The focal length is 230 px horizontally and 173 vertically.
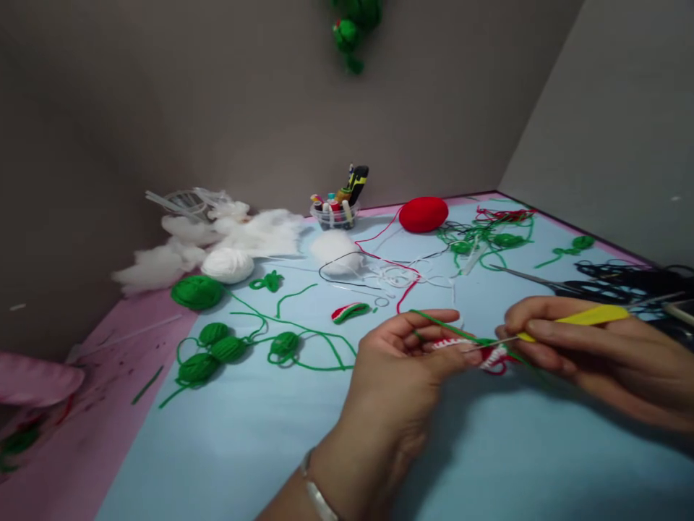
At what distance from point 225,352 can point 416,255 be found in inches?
12.86

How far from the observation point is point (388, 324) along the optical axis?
0.20 metres

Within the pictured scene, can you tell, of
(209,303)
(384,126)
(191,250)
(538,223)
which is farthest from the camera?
(384,126)

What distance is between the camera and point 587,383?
6.94 inches

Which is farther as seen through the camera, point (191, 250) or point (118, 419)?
point (191, 250)

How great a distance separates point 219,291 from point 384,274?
0.25 metres

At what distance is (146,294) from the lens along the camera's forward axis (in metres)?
0.36

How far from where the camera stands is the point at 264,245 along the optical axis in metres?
0.41

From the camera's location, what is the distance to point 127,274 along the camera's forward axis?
331mm

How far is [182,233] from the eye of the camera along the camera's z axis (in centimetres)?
39.3

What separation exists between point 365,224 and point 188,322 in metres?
0.40

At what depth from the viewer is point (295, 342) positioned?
0.838 feet

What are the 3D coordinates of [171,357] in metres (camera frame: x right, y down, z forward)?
(-0.219, 0.160, 0.258)

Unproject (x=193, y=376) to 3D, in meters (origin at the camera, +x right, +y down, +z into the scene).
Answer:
(-0.163, 0.164, 0.222)

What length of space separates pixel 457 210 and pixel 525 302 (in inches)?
15.32

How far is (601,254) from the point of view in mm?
367

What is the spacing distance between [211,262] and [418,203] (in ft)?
1.25

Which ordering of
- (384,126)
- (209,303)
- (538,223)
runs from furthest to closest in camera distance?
(384,126) → (538,223) → (209,303)

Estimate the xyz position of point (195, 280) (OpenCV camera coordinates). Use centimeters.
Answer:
(-22.0, 3.8, 30.4)

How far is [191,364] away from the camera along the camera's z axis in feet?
0.74

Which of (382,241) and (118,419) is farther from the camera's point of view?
(382,241)

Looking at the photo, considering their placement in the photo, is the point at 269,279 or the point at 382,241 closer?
the point at 269,279

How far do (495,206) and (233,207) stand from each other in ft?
1.76
